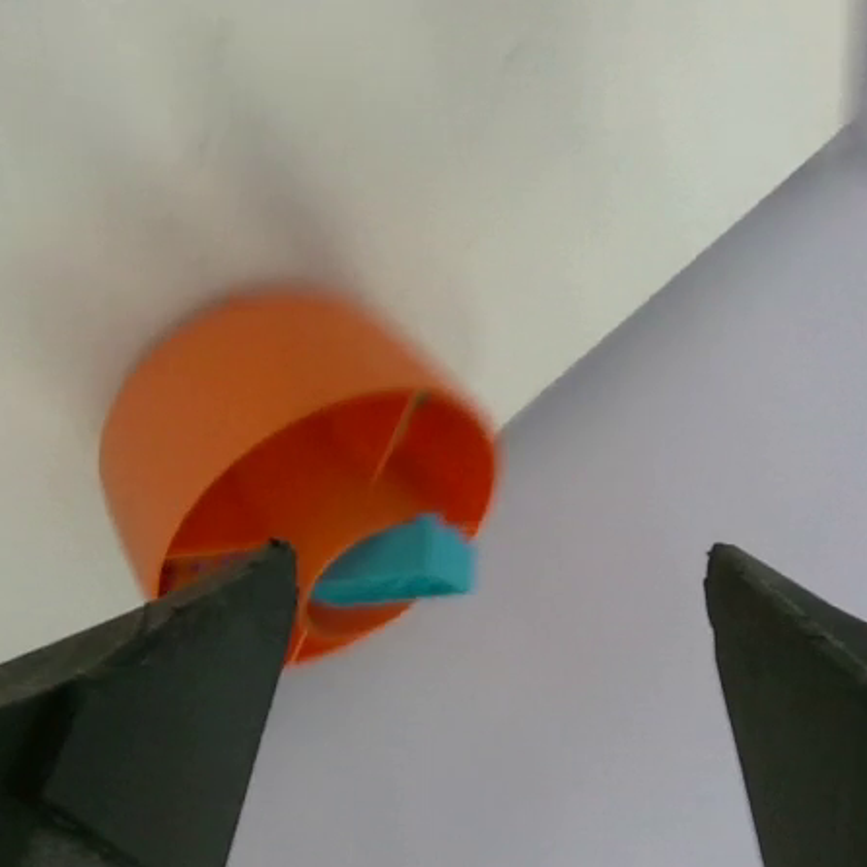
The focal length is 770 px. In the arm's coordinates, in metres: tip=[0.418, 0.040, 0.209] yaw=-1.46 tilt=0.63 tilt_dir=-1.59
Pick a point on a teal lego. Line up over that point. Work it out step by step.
Teal lego: at (399, 564)
Spot straight below the gripper: (153, 114)
Offset right in the image ~ 0.001 m
Offset up in the image ~ -0.117 m
Image right, in the arm's axes = (cos(yaw), sin(yaw)) = (cos(-1.46), sin(-1.46)) = (0.111, -0.994)
Image up, in the arm's axes = (-sin(yaw), cos(yaw)) = (0.994, 0.111)
Move = offset right * image right + offset up * image up = 0.001 * (0.111, -0.994) + (-0.117) * (0.994, 0.111) = (-0.116, -0.014) m
Target = tip + move = (0.418, 0.040) + (-0.116, -0.014) = (0.302, 0.026) m
Length of the move = sqrt((-0.116)**2 + (-0.014)**2) = 0.117 m
Already lined up (within 0.02 m)? 0.117 >= 0.02, so no
